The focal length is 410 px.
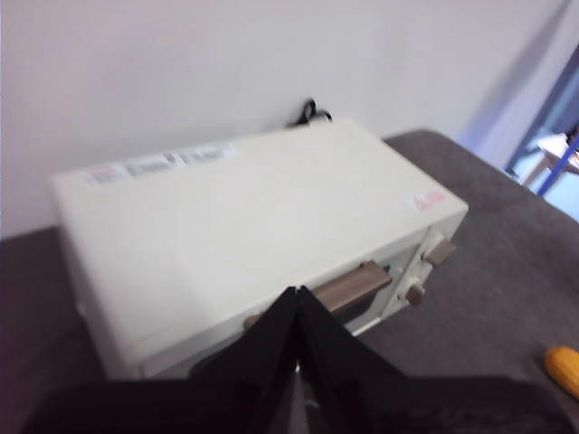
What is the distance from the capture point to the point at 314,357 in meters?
0.090

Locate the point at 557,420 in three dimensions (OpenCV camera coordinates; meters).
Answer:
(0.033, 0.026, 0.052)

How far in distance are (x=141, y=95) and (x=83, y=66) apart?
79 mm

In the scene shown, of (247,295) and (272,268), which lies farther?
(272,268)

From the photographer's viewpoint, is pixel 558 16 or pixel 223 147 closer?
pixel 223 147

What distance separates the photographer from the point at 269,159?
432 millimetres

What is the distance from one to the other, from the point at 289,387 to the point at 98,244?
252 millimetres

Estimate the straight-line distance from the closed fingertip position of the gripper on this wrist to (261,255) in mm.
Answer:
206

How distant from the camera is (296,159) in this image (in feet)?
1.446

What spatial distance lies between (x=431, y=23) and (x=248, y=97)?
41.2cm

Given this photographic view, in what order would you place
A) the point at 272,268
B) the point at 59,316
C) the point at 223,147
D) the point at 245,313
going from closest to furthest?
the point at 245,313, the point at 272,268, the point at 223,147, the point at 59,316

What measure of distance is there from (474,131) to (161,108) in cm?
99.3

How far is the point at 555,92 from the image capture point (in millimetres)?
1423

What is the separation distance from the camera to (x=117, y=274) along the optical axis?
0.292 m

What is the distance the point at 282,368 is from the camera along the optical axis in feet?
0.317

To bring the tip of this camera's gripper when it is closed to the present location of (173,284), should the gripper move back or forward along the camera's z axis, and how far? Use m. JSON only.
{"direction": "forward", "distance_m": 0.170}

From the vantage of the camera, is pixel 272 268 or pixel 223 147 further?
pixel 223 147

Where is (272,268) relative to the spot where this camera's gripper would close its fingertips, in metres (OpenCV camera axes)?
(-0.019, 0.010, 0.195)

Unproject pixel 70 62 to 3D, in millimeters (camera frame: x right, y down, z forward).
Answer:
(-260, -178, 474)

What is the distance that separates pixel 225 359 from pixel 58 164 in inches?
21.95

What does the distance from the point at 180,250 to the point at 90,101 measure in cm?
31.1

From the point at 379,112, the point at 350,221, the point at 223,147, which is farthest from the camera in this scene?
the point at 379,112

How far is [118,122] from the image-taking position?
0.556m

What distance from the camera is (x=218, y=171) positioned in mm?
401

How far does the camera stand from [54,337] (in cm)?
47.5

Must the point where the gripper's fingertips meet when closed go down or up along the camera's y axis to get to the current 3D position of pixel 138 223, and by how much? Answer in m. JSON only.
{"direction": "up", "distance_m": 0.025}

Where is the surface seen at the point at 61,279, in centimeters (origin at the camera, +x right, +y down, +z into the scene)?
(-30.4, 8.1, 53.7)
